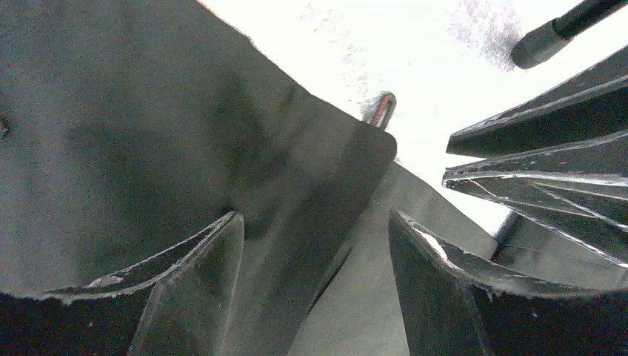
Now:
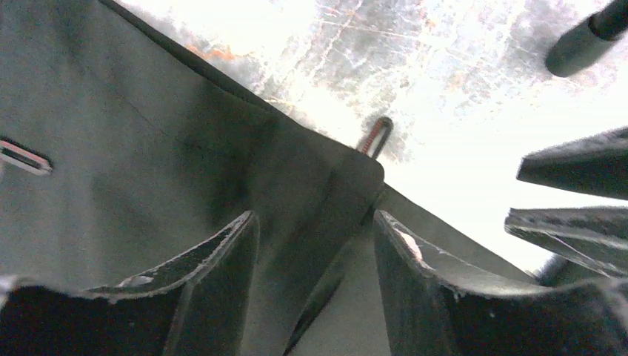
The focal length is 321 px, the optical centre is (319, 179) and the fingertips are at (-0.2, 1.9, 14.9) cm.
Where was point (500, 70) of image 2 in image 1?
[480, 58]
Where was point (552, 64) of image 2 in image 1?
[518, 56]
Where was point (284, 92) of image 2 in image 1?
[299, 61]
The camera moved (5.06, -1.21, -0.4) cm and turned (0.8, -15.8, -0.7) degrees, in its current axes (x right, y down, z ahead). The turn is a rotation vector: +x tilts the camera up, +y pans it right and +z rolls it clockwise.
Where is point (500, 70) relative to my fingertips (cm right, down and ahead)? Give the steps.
Same point in image 1: (480, 58)
Lens distortion: small
Corrected for the turn = (480, 58) rotated by (-0.8, 15.8, 0.7) degrees = (613, 41)
Parallax in x = 613 − 500 = 113 px
Pixels from centre = 613 − 319 = 294 px
Depth = (focal length × move right − pixels from centre × move ahead) ÷ parallax = (321 × 5.06 − 294 × (-0.4)) ÷ 113 = (1624.26 − (-117.6)) ÷ 113 = 1741.86 ÷ 113 = 15.4 cm
Right of the camera = (x − centre x) × depth ÷ focal length = (500 − 319) × 15.4 ÷ 321 = 8.7 cm
Down from the camera = (y − centre y) × depth ÷ focal length = (70 − 179) × 15.4 ÷ 321 = -5.2 cm
Offset = (right, down, depth) − fingertips = (8.7, -5.2, 15.4) − (-0.2, 1.9, 14.9) = (8.9, -7.1, 0.5) cm
Would closing now pinch that exact spot? no
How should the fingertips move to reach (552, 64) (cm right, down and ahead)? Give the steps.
Same point in image 1: (518, 56)
Lens distortion: small
Corrected for the turn = (518, 56) rotated by (-0.8, 15.8, 0.7) degrees = (671, 34)
Parallax in x = 671 − 552 = 119 px
Pixels from centre = 671 − 319 = 352 px
Depth = (focal length × move right − pixels from centre × move ahead) ÷ parallax = (321 × 5.06 − 352 × (-0.4)) ÷ 119 = (1624.26 − (-140.8)) ÷ 119 = 1765.06 ÷ 119 = 14.8 cm
Right of the camera ≈ 10.9 cm
Down from the camera ≈ -5.4 cm
Offset = (right, down, depth) − fingertips = (10.9, -5.4, 14.8) − (-0.2, 1.9, 14.9) = (11.1, -7.3, -0.1) cm
Would closing now pinch that exact spot? no
